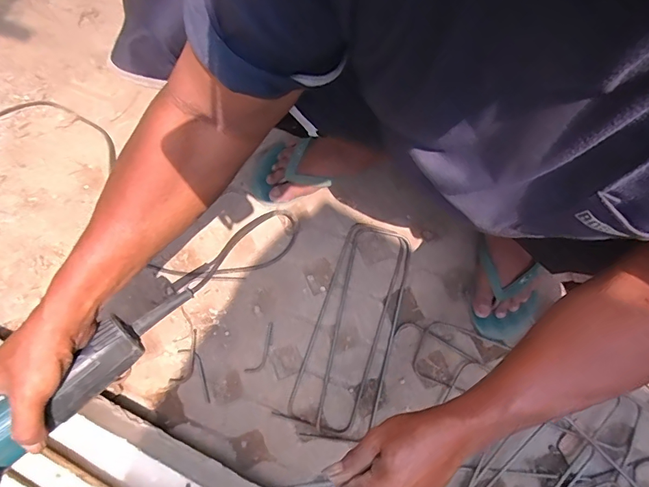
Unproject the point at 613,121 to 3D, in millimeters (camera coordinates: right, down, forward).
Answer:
(152, -64, 221)

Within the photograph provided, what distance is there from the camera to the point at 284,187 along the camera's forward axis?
28.46 inches

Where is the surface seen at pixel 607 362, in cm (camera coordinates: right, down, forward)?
(23.0, 9.7, 34.1)

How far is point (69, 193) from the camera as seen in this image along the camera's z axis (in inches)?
30.19

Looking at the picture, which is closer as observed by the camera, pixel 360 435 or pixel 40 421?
pixel 40 421

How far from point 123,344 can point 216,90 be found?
28.3cm

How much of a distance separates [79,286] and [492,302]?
1.926 ft

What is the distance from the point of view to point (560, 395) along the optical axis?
0.361 meters

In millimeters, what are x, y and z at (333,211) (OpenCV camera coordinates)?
(16, -57, 745)

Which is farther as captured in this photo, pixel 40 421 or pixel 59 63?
pixel 59 63

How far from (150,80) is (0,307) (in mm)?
580

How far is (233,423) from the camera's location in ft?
2.262

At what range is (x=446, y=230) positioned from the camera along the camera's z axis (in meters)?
0.738

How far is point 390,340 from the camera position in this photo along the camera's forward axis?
70.9cm

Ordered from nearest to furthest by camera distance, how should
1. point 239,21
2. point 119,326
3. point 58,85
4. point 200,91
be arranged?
point 239,21 < point 200,91 < point 119,326 < point 58,85

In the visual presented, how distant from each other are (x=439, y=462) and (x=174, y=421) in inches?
18.23

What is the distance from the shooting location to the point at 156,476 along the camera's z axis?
59.5 cm

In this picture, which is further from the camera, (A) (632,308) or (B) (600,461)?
(B) (600,461)

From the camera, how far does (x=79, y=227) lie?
762 mm

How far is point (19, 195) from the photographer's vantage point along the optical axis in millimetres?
769

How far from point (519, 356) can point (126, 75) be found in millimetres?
447

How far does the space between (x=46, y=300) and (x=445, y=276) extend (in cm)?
57.8

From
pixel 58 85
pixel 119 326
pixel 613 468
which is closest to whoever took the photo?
pixel 119 326
